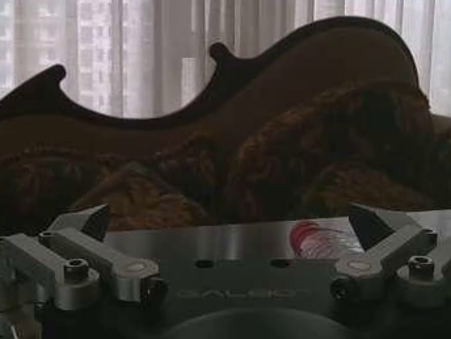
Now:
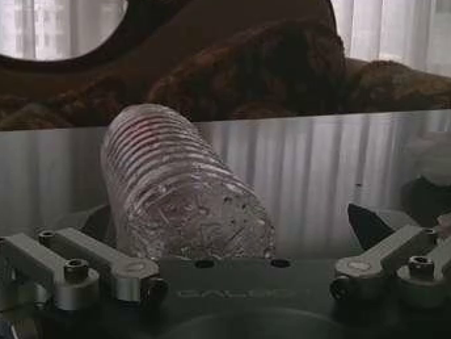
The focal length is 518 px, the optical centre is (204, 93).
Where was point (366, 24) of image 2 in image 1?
[445, 73]
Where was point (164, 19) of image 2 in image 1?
[250, 78]
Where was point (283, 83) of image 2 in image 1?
[370, 142]
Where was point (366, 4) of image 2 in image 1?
[444, 54]
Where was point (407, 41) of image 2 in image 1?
out of view
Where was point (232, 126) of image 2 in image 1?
hidden
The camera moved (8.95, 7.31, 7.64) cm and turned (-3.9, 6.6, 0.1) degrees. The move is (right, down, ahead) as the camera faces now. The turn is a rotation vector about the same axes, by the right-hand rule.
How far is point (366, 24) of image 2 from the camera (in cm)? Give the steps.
Same point in image 1: (445, 73)
Lens distortion: small
With the camera's turn undone = (445, 73) rotated by (3.9, -6.6, -0.1) degrees = (377, 39)
Parallax in y = 39 - 24 = 15 px
Pixels from centre = 39 - 93 = -54 px
Depth = (focal length × move down - pixels from centre × move ahead) / parallax = (518 × 7.31 - (-54) × 7.64) / 15 = (3786.58 - (-412.56)) / 15 = 4199.14 / 15 = 279.9 cm
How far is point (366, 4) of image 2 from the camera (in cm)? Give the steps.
Same point in image 1: (444, 54)
Lens distortion: small
With the camera's turn undone = (444, 54) rotated by (3.9, -6.6, -0.1) degrees = (376, 20)
Parallax in y = 20 - 4 = 16 px
Pixels from centre = 20 - 93 = -73 px
Depth = (focal length × move down - pixels from centre × move ahead) / parallax = (518 × 7.31 - (-73) × 7.64) / 16 = (3786.58 - (-557.72)) / 16 = 4344.3 / 16 = 271.5 cm
